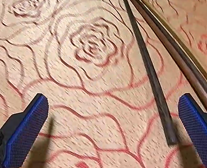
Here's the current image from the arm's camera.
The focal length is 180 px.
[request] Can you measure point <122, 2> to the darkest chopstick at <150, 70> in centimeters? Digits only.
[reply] 13.5
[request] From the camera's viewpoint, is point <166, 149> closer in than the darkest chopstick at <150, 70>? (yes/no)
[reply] Yes
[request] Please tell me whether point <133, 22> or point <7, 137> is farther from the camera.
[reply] point <133, 22>
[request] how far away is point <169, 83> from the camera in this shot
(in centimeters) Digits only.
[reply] 15.7
